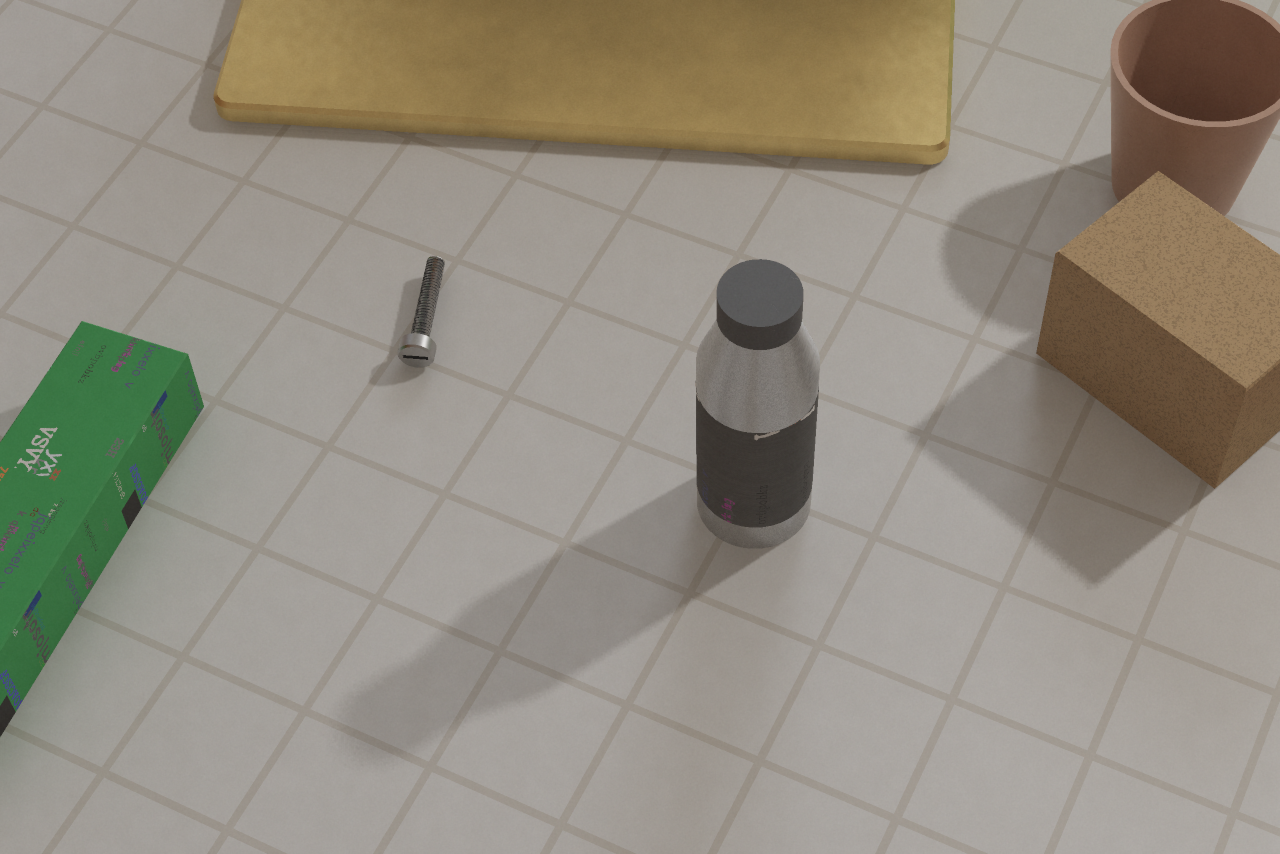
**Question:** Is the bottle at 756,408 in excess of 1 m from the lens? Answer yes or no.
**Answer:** no

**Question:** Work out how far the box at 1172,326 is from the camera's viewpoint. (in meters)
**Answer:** 0.846

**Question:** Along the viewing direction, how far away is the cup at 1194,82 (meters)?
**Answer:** 0.961

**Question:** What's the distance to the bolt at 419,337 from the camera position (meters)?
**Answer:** 0.915

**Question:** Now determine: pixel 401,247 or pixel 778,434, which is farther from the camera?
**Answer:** pixel 401,247

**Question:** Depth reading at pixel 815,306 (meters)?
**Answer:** 0.939

